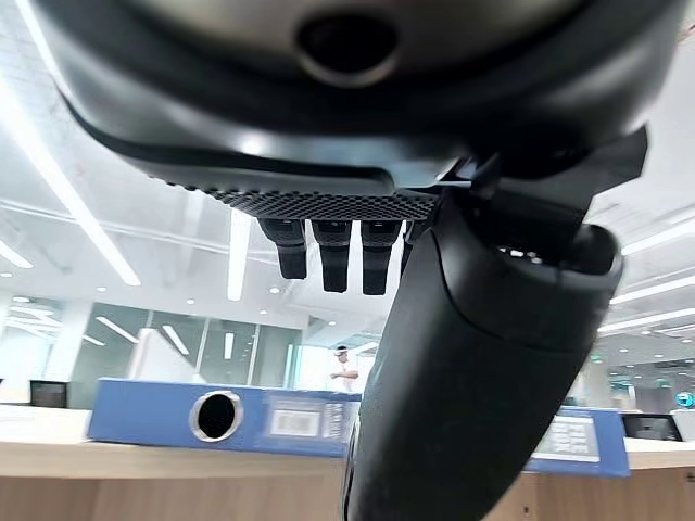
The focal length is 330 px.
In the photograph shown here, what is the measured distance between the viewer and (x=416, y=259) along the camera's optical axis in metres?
0.072

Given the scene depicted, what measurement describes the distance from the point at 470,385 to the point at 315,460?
17.6cm

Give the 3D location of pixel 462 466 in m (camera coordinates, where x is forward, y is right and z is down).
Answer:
(0.073, 0.022, 0.042)

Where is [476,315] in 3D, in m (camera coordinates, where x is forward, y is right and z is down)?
(0.061, 0.021, 0.008)

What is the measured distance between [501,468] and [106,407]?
23.2 cm

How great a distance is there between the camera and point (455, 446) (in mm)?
72

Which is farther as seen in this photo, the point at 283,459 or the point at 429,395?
the point at 283,459

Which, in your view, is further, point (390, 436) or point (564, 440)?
point (564, 440)

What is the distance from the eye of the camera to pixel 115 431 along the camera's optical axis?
20.0cm

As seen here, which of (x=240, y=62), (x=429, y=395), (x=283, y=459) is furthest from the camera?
(x=283, y=459)

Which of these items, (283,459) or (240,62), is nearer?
(240,62)

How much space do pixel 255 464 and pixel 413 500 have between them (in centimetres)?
16.1

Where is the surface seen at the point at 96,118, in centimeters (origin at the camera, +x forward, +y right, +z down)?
(5.6, -4.5, -2.7)

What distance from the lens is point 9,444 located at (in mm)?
181

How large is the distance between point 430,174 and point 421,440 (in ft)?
0.187

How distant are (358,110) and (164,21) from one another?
2.8 cm

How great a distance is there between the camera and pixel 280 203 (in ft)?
0.285

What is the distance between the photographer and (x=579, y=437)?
223mm

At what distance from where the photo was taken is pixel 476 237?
2.31 inches

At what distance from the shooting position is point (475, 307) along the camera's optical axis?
0.061 metres

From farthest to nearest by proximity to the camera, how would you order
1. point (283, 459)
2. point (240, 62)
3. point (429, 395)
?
point (283, 459) > point (429, 395) > point (240, 62)

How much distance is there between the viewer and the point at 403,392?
0.243 feet

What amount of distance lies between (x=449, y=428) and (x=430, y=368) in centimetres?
1.4
